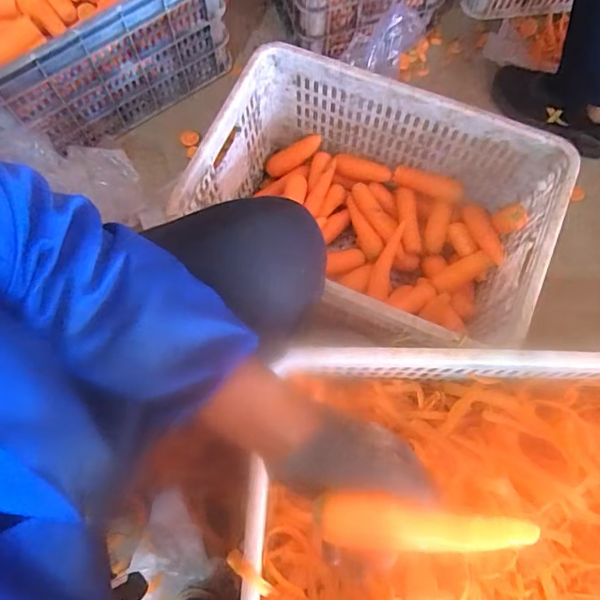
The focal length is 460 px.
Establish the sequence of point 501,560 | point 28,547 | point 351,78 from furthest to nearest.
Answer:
point 351,78 → point 501,560 → point 28,547

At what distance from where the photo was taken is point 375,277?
0.85 metres

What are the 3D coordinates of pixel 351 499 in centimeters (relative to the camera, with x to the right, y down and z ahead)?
(3.7, 14.4, 33.6)

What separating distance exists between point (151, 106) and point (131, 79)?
0.269ft

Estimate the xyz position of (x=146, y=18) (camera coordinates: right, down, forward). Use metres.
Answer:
(-0.276, -0.506, 0.834)

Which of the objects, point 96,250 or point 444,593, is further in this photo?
point 444,593

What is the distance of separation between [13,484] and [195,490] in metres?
0.58

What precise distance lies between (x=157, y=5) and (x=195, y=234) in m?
0.62

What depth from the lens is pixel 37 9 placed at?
84.8 cm

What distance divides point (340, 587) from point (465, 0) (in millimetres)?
1192

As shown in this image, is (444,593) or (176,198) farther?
(176,198)

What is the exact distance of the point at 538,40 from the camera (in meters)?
1.05

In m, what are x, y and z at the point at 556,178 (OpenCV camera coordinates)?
(0.384, -0.182, 0.697)

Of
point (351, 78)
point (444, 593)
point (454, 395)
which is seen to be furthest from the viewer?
point (351, 78)

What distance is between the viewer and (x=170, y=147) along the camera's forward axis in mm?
1016

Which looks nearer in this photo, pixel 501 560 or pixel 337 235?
pixel 501 560

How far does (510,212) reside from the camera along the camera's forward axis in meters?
0.77

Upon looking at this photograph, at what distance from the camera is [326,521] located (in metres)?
0.33

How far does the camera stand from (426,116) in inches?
28.92

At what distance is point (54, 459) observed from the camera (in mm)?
260

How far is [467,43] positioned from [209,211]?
0.93 meters

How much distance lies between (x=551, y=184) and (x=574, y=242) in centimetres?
29.4

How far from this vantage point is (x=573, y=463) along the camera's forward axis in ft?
1.93
